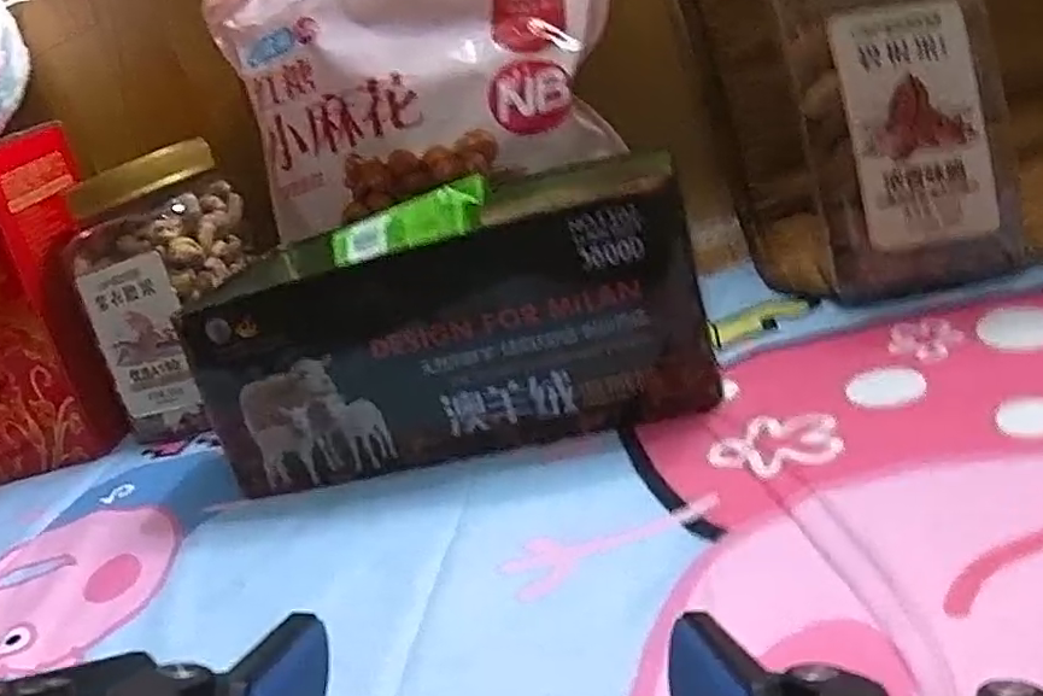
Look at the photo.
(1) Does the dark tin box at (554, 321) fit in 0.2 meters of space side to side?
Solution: Yes
